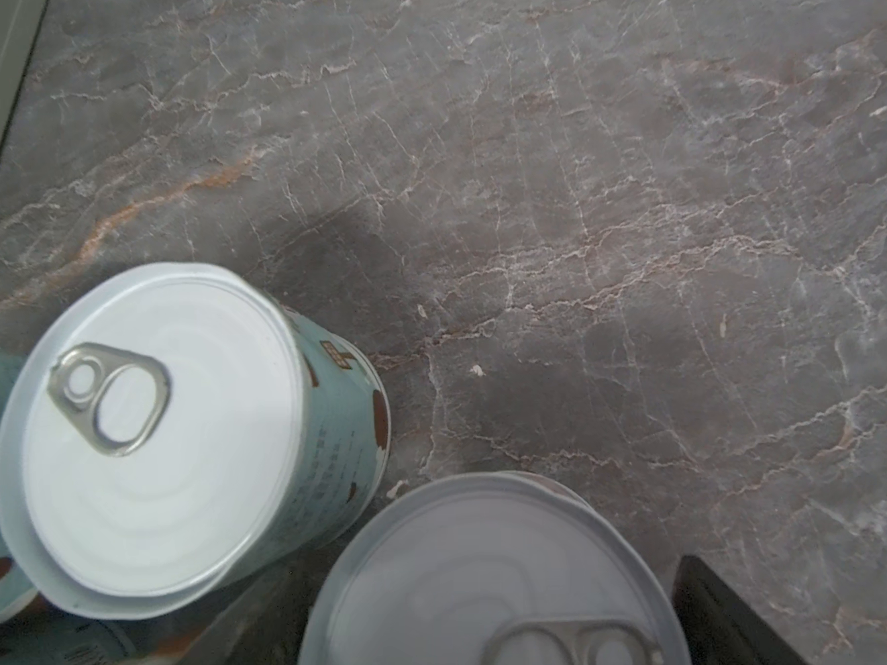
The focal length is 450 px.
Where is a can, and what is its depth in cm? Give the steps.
Location: (494, 629)
Endpoints: (311, 612), (673, 612)
Size in the image = 673 − 311 = 362 px
Actual size ≈ 6.5 cm
Depth = focal length × actual size / size in the image = 450 × 6.5 / 362 = 8.1 cm
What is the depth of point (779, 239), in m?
0.160
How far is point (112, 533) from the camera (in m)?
0.100
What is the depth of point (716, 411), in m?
0.148
